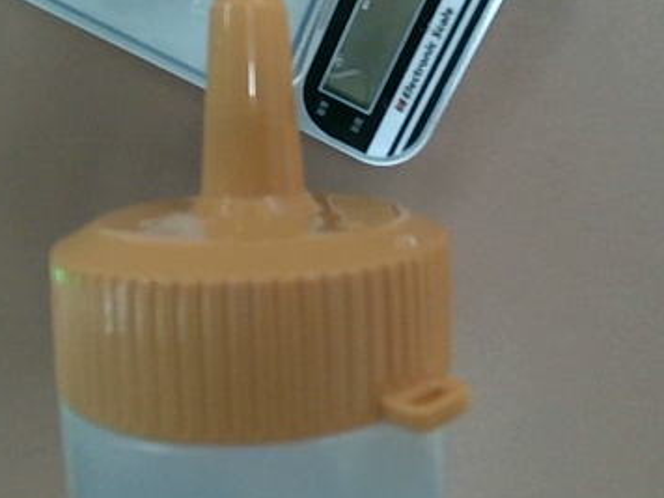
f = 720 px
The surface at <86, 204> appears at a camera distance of 33.5 cm.
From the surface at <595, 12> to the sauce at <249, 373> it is 22.9 cm.
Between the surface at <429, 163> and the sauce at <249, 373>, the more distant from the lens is the surface at <429, 163>.
